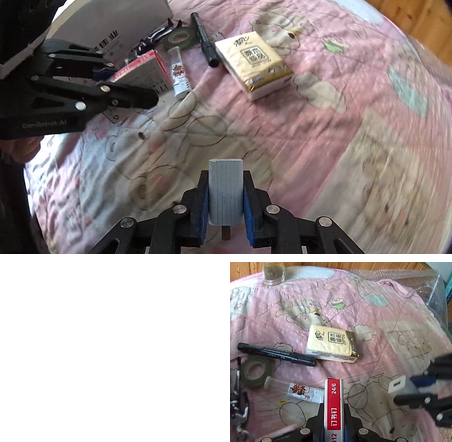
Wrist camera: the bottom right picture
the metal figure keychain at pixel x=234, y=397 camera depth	10.9 cm
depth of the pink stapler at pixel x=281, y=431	10.9 cm
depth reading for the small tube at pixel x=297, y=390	14.5 cm
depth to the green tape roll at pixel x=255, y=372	14.6 cm
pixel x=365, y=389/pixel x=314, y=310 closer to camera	Pixel x=365, y=389
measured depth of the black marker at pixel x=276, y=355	16.1 cm
